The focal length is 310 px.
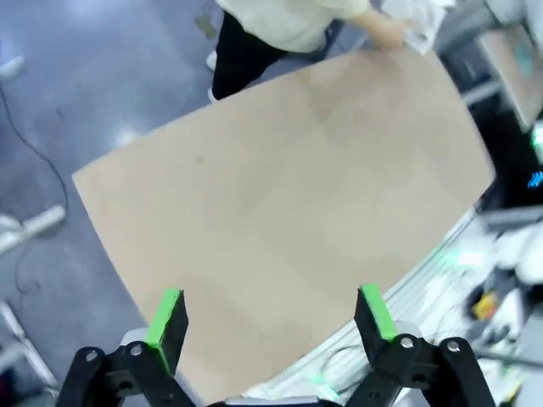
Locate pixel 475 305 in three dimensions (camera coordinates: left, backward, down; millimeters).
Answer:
(-828, -1003, 388)

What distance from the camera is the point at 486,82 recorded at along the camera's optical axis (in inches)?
73.02

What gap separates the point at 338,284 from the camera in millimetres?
696

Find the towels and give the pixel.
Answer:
(417, 22)

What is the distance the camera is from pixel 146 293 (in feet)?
1.853

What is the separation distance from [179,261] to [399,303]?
28.04 inches

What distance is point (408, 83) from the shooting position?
844 millimetres

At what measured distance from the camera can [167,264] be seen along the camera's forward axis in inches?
23.05

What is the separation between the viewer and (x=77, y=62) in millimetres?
1356

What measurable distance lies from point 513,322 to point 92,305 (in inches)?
79.43

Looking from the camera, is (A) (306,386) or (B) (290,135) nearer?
(B) (290,135)

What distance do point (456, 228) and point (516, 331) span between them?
670 millimetres

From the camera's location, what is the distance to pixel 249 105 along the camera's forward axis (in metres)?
0.675

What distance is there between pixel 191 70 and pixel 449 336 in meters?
1.791

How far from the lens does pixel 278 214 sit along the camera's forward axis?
2.191 ft

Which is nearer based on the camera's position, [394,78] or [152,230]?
[152,230]

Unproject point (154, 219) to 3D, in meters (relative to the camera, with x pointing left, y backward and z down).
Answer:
(0.230, -0.588, 0.020)

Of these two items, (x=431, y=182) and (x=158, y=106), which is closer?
(x=431, y=182)
